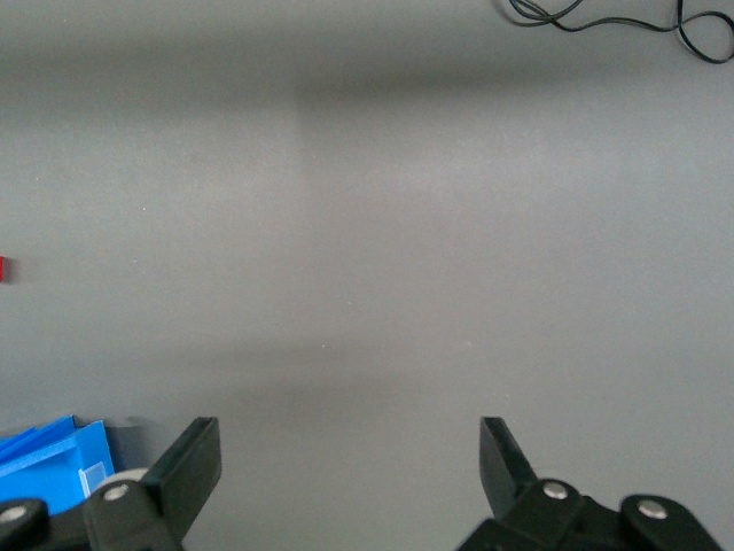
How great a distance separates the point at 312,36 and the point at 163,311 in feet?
1.32

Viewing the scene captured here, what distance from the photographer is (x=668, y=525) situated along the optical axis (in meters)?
0.09

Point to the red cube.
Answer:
(0, 270)

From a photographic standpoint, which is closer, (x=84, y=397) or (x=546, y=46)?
(x=546, y=46)

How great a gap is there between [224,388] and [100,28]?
48.7 centimetres

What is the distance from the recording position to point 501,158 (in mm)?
543

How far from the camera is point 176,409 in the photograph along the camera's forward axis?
0.61 m

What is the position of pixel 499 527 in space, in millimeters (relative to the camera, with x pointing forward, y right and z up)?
(86, 25, -49)

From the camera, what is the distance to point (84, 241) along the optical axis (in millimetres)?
586

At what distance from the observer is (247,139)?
0.56 m

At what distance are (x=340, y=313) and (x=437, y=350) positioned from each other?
0.443 feet

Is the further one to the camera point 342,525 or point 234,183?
point 342,525

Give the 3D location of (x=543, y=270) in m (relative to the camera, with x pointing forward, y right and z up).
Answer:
(0.556, 0.217, 0.009)

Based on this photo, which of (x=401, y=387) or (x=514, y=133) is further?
(x=401, y=387)

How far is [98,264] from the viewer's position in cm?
58.9

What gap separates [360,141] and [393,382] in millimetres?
312

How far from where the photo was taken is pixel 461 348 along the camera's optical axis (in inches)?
22.62

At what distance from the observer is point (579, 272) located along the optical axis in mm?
554
